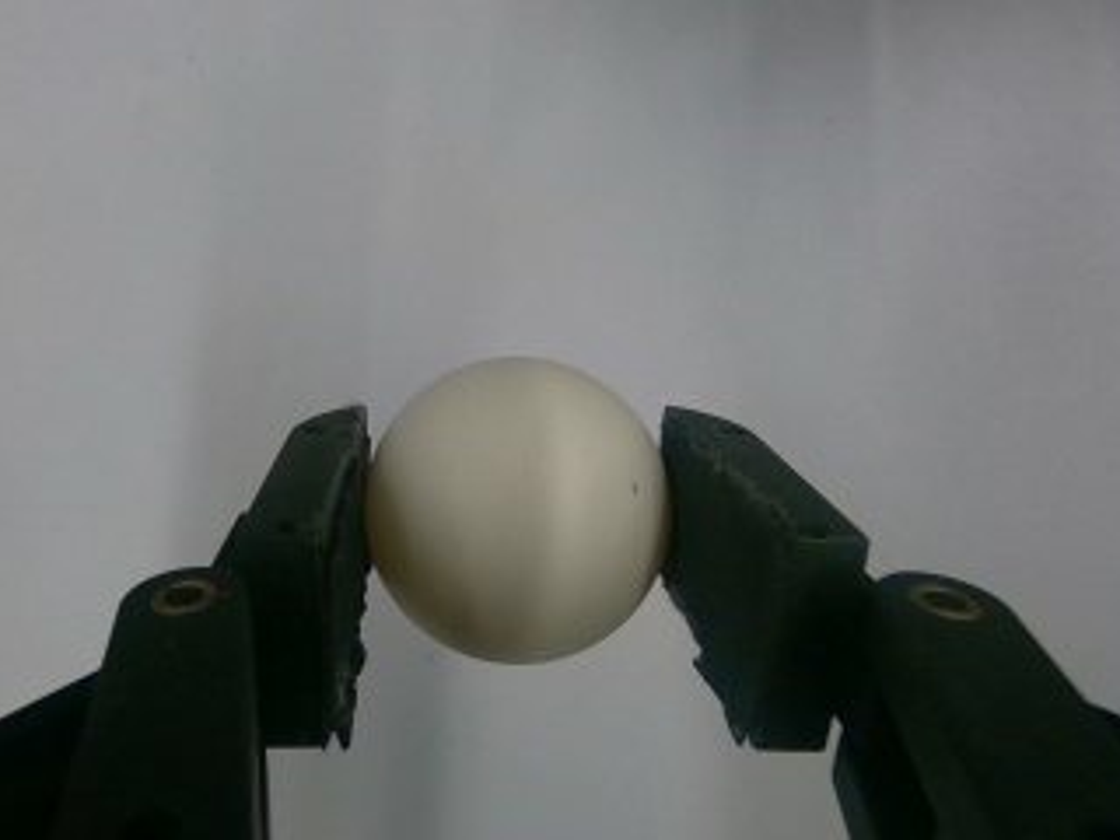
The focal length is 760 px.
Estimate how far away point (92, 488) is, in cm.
30.2
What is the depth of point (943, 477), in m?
0.236
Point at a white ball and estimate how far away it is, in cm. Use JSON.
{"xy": [516, 498], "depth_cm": 7.9}
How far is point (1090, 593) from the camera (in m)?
0.222
